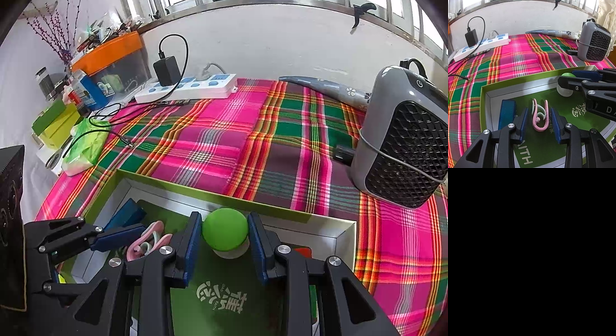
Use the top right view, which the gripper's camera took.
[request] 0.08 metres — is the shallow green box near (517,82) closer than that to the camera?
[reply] no
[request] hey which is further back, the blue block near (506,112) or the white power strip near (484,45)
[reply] the white power strip
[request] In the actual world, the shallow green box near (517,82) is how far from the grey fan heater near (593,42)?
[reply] approximately 0.221 metres
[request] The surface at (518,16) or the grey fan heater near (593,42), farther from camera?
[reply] the surface at (518,16)
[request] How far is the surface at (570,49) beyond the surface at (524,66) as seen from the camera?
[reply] approximately 0.072 metres
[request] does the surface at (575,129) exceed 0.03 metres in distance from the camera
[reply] yes
